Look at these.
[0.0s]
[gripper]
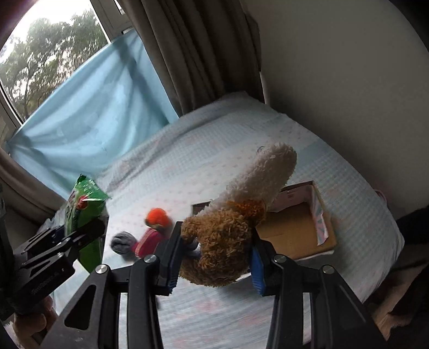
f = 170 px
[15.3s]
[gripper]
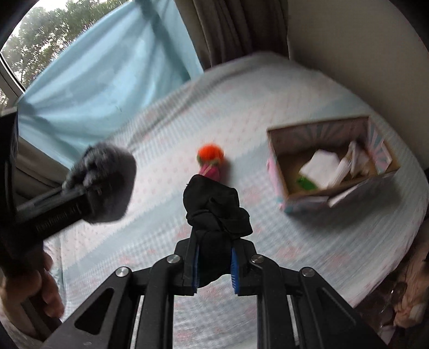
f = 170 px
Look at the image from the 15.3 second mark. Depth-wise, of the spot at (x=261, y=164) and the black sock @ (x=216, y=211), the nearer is the black sock @ (x=216, y=211).
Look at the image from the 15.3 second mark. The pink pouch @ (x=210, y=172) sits 40.6 centimeters from the camera.
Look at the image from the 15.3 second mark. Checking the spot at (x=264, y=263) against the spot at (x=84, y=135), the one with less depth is the spot at (x=264, y=263).
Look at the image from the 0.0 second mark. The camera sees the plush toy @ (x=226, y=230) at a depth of 9.3 centimeters.
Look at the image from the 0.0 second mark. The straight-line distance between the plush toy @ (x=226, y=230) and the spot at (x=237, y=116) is 70.2 centimeters.
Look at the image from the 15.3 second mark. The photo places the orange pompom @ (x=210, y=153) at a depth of 41.9 centimeters.
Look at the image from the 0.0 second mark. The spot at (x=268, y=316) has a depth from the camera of 26.3 centimeters.
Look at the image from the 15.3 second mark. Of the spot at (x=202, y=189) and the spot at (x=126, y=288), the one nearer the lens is the spot at (x=126, y=288).
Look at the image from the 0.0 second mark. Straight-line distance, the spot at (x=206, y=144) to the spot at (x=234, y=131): 12.9 centimeters.
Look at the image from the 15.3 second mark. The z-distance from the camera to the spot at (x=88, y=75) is 59.3 centimeters.
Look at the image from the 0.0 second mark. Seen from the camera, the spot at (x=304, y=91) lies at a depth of 60.9 centimeters.
